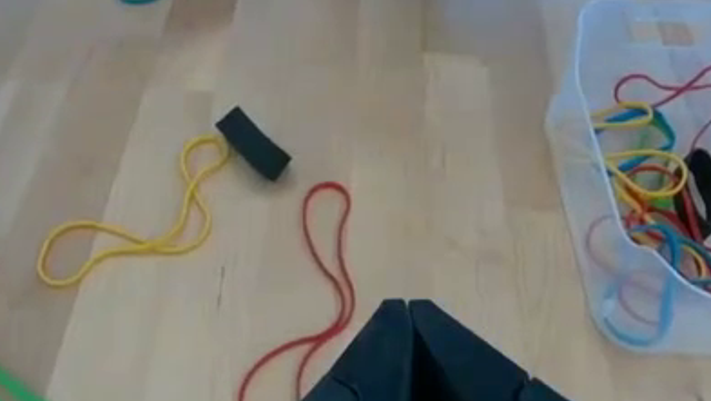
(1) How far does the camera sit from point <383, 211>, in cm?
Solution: Roughly 34.9 cm.
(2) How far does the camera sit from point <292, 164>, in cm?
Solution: Roughly 36.3 cm.
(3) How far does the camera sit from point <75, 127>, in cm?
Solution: Roughly 36.3 cm.
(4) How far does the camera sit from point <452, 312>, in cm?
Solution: Roughly 31.6 cm.
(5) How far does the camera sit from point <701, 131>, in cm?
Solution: Roughly 40.2 cm.
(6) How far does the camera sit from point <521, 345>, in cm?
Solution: Roughly 30.8 cm.
